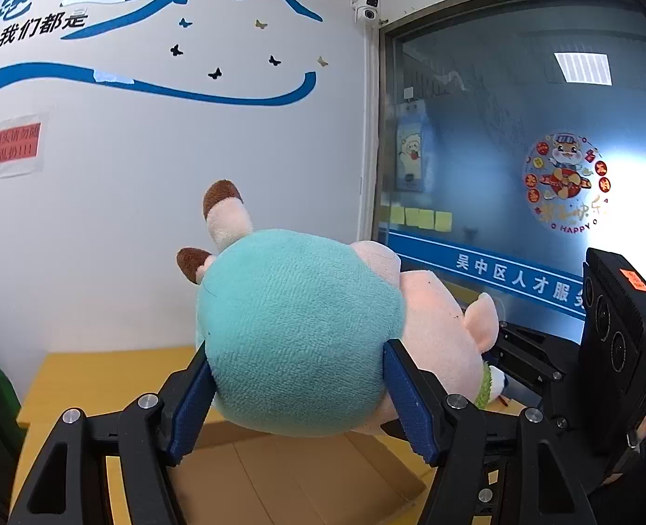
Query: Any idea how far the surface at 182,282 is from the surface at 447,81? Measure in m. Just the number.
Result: 1.301
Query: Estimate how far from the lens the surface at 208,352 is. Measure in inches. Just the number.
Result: 3.9
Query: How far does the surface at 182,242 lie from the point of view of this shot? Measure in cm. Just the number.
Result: 87.8
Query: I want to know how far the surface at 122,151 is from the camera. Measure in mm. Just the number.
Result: 697
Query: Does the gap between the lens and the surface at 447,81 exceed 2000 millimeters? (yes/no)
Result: No.
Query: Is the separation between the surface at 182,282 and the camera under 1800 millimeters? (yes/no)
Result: Yes.
